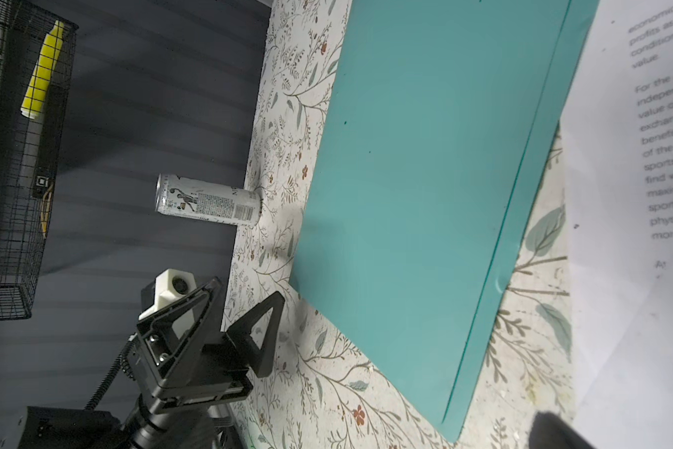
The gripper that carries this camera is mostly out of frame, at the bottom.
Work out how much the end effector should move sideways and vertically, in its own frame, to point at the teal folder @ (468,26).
0.070 m right, 0.106 m up
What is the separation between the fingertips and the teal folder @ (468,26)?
0.244 m
